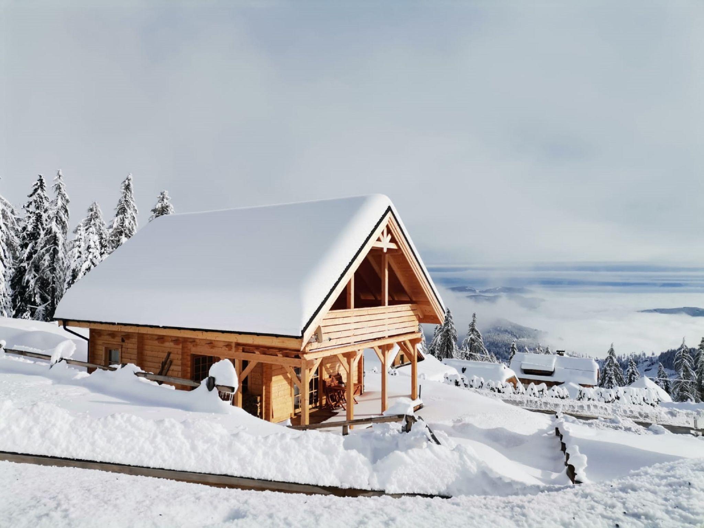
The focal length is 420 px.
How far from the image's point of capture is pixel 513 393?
25.6 m

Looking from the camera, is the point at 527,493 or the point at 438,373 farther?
the point at 438,373

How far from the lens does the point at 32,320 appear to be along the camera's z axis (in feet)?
89.5

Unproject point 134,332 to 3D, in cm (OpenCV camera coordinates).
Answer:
(-703, 222, 1349)

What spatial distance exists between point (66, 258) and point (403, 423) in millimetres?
38508

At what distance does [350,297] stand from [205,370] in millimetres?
5771

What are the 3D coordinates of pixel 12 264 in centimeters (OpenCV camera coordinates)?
(-2811, 1, 3456)

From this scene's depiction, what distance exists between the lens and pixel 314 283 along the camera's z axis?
35.5 ft

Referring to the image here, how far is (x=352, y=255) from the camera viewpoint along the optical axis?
1177cm

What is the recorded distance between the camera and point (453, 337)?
2100 inches

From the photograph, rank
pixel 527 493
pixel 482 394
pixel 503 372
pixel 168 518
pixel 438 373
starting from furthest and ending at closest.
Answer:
pixel 503 372
pixel 438 373
pixel 482 394
pixel 527 493
pixel 168 518

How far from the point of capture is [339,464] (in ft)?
21.5

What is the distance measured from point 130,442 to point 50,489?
1.52 m

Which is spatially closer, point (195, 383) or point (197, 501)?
point (197, 501)

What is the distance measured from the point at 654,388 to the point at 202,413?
1481 inches

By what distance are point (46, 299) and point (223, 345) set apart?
102 feet

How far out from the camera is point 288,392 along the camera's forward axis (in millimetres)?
14016

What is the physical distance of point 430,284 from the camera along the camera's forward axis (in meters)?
15.7

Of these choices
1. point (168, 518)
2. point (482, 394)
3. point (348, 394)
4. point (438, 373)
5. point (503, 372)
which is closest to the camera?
point (168, 518)

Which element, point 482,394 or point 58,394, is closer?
point 58,394

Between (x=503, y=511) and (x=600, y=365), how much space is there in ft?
245

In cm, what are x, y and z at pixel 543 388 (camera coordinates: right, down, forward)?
(1169, 764, 2552)

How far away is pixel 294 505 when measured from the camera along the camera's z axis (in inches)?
205
